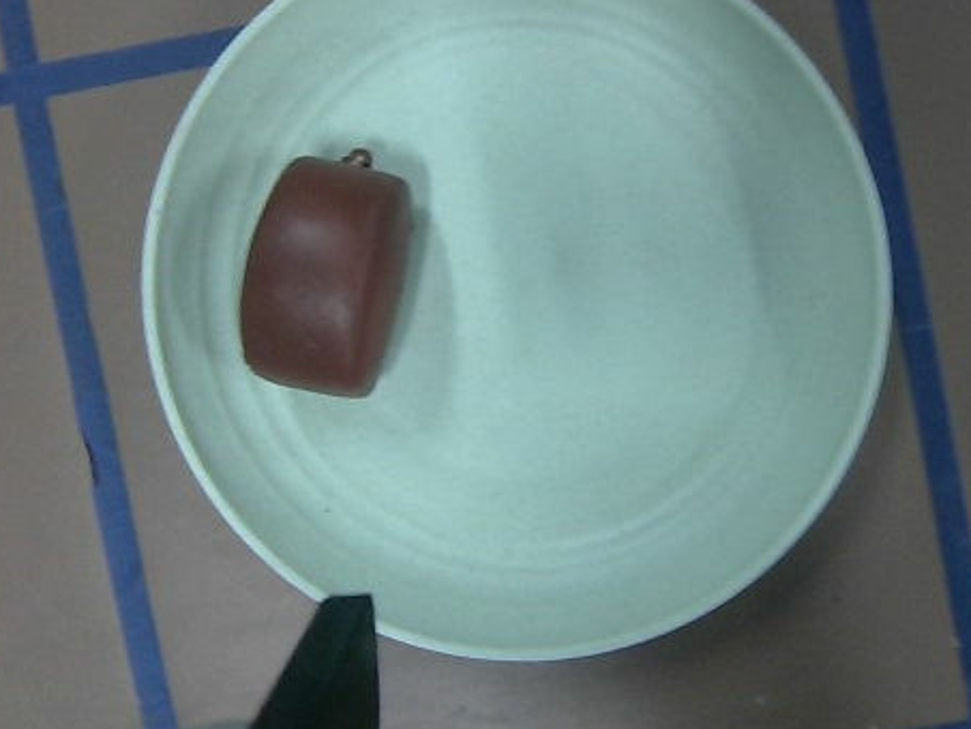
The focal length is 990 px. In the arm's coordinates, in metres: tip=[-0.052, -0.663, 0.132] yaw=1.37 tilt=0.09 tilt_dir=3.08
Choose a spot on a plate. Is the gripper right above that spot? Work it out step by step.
Plate: at (620, 404)
Spot straight below the gripper: (644, 450)
Gap right in the picture ≈ -0.007 m
Gap up in the picture ≈ 0.014 m
Picture right, in the arm's axes = (cos(yaw), sin(yaw)) = (cos(1.37), sin(1.37)) = (0.199, 0.980)
Picture up, in the arm's axes = (-sin(yaw), cos(yaw)) = (-0.980, 0.199)
Move = gap right × picture right + gap up × picture up = -0.007 × (0.199, 0.980) + 0.014 × (-0.980, 0.199) = (-0.015, -0.004) m
Goal = tip + move = (-0.052, -0.663) + (-0.015, -0.004) = (-0.067, -0.667) m
Length of the move = √((-0.015)² + (-0.004)²) = 0.016 m
Lined up (within 0.02 m)? 0.016 < 0.02, so yes
